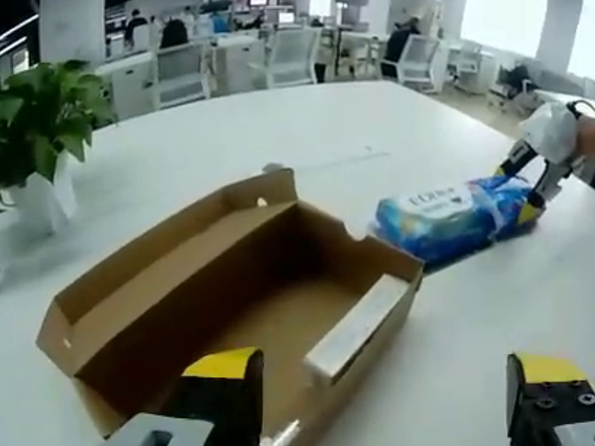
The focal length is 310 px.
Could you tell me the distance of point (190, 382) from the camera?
0.081 metres

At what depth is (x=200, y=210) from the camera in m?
0.419

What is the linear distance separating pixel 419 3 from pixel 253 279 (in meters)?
3.924

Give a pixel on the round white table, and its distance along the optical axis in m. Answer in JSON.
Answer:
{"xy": [540, 311], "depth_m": 0.284}

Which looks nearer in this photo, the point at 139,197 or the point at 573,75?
the point at 139,197

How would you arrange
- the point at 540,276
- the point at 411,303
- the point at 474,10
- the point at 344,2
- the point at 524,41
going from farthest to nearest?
the point at 474,10 → the point at 524,41 → the point at 344,2 → the point at 540,276 → the point at 411,303

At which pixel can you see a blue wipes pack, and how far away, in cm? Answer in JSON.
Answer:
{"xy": [430, 220], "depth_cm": 34.0}

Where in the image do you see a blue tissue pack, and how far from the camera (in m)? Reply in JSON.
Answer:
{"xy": [503, 197], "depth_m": 0.383}

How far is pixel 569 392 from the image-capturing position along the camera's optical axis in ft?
0.177

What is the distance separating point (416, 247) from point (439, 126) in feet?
1.867

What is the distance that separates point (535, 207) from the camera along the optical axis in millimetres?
356

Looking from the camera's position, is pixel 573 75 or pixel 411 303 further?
pixel 573 75

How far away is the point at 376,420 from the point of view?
0.226 m

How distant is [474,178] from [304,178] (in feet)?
1.100

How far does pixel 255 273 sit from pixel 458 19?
6.309m

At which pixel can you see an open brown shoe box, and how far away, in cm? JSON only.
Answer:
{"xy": [241, 303], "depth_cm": 32.5}

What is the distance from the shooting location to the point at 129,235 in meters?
0.444

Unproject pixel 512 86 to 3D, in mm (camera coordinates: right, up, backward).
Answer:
(3063, 2111, -3462)

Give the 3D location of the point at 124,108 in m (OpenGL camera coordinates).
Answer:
(-1.772, 1.075, -2.557)

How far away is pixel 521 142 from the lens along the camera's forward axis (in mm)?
364

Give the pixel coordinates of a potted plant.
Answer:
(22, 128)

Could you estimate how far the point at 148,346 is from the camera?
0.239 metres
